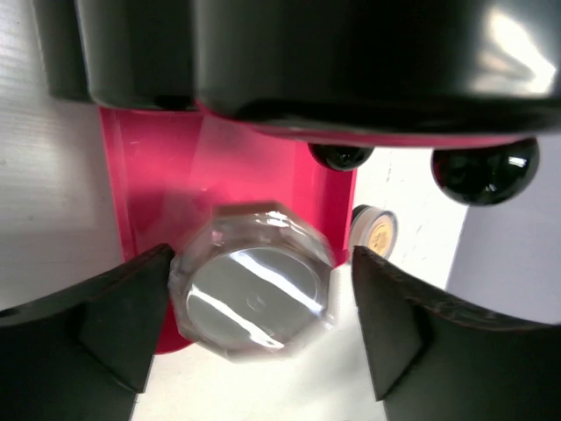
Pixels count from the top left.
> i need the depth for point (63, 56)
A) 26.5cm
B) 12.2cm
B
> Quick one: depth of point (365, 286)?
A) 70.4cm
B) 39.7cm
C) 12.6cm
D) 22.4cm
C
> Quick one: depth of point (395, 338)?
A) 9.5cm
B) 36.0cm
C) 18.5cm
A
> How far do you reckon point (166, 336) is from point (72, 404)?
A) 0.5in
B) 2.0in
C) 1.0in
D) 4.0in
D
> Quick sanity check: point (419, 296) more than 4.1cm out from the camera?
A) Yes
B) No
A
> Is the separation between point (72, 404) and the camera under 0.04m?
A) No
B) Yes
A
